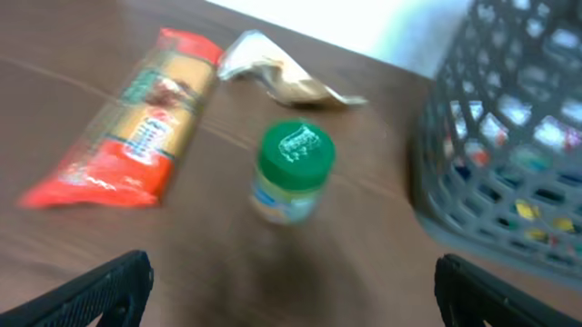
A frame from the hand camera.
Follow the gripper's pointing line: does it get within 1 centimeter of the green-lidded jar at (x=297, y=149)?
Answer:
no
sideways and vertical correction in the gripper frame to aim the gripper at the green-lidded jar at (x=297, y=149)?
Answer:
4 millimeters right; 26 millimeters down
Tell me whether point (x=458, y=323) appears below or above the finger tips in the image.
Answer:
below
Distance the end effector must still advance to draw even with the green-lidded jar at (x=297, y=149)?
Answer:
157 millimeters
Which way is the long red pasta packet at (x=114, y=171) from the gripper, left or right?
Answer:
left
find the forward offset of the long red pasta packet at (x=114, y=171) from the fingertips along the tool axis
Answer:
158 millimeters
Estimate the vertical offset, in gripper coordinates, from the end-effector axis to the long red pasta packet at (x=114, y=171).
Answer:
47 millimeters down
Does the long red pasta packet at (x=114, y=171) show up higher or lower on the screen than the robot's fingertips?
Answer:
higher
